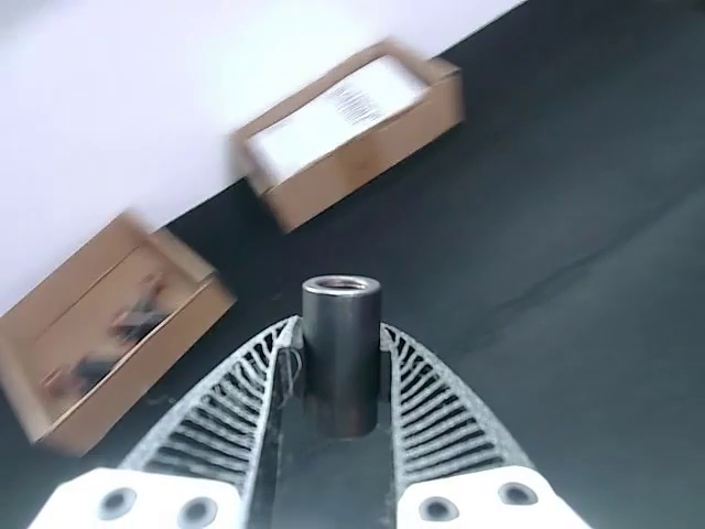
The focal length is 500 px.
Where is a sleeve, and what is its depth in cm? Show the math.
Location: (343, 353)
Edge pixels: (340, 276), (340, 438)
Size in the image = 438 - 276 = 162 px
Physical size ~ 4.0 cm
Distance = focal length * physical size / size in the image = 500 * 4.0 / 162 = 12.3 cm
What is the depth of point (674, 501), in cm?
24.7
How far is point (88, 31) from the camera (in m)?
0.37
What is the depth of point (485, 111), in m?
0.47
